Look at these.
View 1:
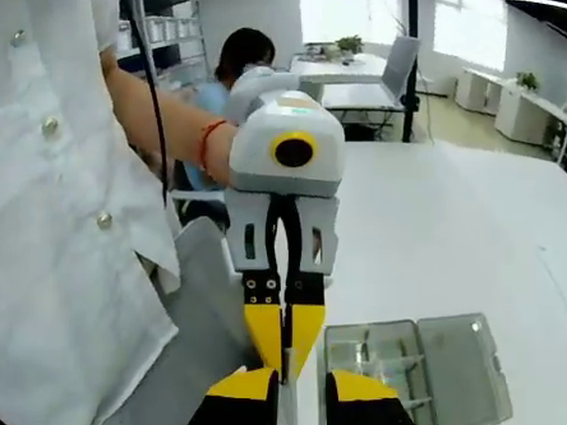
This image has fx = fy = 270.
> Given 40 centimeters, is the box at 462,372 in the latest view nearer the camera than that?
Yes
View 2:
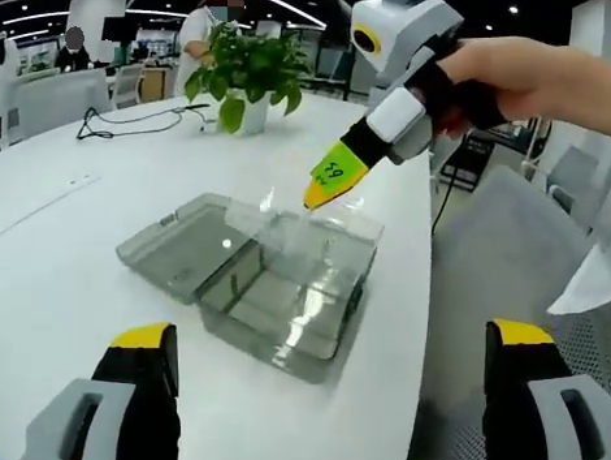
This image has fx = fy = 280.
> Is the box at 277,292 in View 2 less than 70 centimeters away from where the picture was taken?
Yes
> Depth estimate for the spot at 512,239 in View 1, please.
It's 42.9 centimeters away.
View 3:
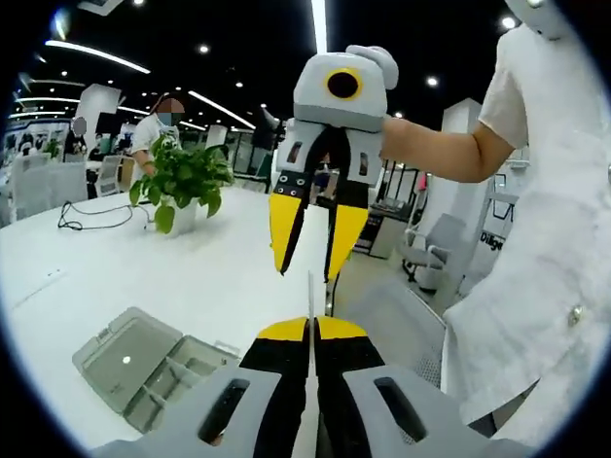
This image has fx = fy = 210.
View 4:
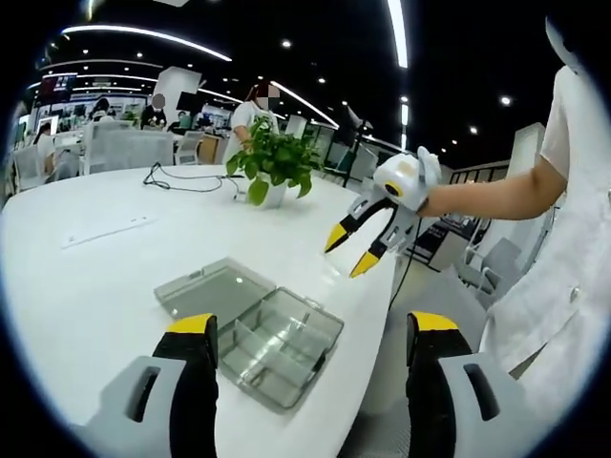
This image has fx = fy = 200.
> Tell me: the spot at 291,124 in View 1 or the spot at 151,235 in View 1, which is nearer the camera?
The spot at 291,124 in View 1 is closer.
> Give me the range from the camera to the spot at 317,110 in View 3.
It's roughly 14.9 centimeters from the lens.
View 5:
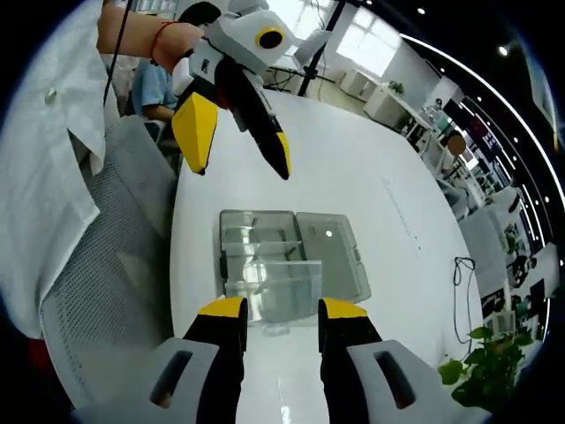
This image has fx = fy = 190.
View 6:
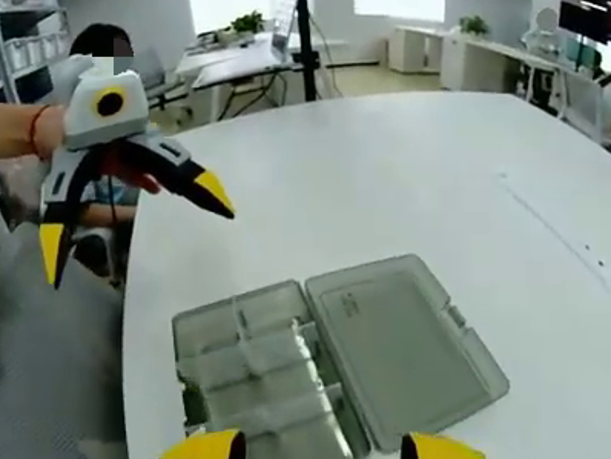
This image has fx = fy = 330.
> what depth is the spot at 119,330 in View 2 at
It's roughly 19.7 centimeters from the lens.
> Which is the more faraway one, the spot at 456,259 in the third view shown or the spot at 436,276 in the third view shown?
The spot at 436,276 in the third view shown, it's more distant.
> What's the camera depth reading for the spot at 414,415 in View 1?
22.8 centimeters.
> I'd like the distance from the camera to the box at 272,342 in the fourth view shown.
25.3 centimeters from the camera.
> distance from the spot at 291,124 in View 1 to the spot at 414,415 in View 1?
Just about 33.8 centimeters.
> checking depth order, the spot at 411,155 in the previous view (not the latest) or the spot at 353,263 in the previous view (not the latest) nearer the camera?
The spot at 353,263 in the previous view (not the latest).
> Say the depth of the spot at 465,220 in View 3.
Estimated at 153.7 centimeters.
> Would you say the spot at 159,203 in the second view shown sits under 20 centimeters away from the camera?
No
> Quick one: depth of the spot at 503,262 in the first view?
About 38.7 centimeters from the camera.
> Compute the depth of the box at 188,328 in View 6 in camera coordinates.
It's 25.8 centimeters away.
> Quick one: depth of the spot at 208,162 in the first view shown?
Looks like 24.8 centimeters.
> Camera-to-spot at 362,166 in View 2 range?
It's 16.1 centimeters away.
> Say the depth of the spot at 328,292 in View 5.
Roughly 26.7 centimeters from the viewpoint.
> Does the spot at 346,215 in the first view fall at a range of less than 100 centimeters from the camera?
Yes
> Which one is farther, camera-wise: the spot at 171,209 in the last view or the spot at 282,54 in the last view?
The spot at 282,54 in the last view is farther.
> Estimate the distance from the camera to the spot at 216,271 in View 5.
I'd say 25.7 centimeters.
